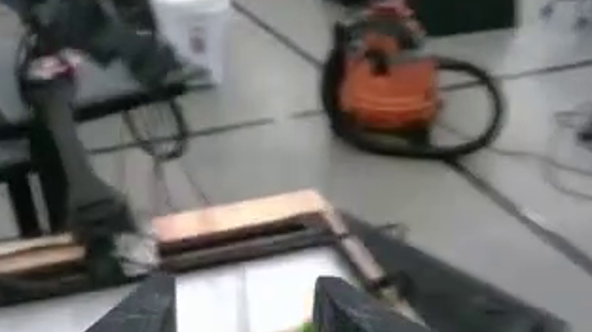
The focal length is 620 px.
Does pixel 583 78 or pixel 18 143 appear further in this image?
pixel 583 78

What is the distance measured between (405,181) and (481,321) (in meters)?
1.552

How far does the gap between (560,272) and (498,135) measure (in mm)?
965

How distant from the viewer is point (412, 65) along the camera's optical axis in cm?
319.2

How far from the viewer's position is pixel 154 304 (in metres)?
0.090

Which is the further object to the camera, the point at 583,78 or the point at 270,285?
the point at 583,78

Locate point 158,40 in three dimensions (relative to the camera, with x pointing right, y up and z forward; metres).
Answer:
(-0.156, 0.141, 0.687)

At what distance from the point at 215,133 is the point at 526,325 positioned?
214.1 cm

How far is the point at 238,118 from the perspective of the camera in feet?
10.802

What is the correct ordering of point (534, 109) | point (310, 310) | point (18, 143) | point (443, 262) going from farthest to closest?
point (534, 109) → point (443, 262) → point (18, 143) → point (310, 310)

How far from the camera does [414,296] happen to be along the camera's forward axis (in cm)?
126.6

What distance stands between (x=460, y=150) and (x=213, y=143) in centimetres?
113.9

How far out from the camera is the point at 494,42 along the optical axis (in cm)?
410.0

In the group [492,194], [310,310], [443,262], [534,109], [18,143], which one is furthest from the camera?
[534,109]

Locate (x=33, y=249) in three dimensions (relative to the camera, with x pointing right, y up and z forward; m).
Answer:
(-0.410, -0.130, 0.909)

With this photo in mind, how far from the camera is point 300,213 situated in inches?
40.07

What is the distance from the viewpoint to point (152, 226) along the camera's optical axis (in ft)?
3.232

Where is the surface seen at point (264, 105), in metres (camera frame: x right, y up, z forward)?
(-0.185, 0.330, 3.438)

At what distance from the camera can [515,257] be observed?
2309 mm

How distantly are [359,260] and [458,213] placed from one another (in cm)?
171.3

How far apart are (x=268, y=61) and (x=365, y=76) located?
992 mm

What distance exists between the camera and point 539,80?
362.4 cm

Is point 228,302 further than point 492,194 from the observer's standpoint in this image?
No
